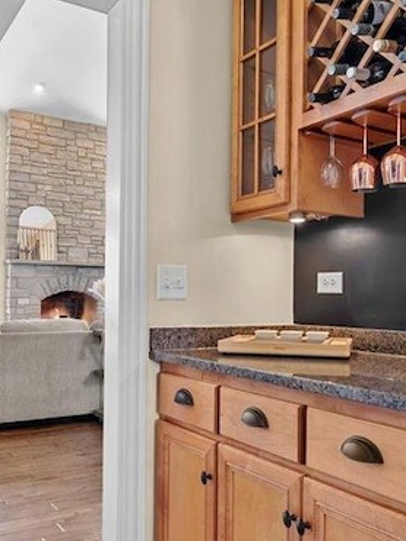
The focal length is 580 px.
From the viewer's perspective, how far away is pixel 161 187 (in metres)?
2.07

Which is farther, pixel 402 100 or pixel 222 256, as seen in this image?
pixel 222 256

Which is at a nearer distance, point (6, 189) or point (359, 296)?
point (359, 296)

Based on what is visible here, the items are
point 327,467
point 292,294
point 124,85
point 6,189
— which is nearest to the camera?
point 327,467

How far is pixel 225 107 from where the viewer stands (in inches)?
89.6

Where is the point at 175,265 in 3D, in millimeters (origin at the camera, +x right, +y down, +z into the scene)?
(-96, -6, 2072)

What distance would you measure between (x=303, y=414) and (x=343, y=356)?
45 cm

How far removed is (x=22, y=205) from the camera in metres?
8.33

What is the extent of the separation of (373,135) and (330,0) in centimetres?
43

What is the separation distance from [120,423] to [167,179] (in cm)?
86

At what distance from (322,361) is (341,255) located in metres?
0.65

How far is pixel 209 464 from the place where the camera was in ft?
5.39

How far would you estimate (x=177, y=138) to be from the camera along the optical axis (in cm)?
213

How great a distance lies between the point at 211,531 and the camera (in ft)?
5.27

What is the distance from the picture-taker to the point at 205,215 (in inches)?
85.4

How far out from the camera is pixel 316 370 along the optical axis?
4.82 feet

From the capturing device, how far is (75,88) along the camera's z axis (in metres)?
7.51

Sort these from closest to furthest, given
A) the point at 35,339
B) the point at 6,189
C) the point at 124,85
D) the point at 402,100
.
the point at 402,100 < the point at 124,85 < the point at 35,339 < the point at 6,189

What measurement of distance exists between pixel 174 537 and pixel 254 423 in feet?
2.10

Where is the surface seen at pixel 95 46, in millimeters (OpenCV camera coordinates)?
(-1075, -2172, 6175)

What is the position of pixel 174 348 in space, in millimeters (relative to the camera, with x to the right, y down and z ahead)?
(-100, 282, 2003)

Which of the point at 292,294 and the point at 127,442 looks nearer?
the point at 127,442

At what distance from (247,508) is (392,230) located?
1099mm
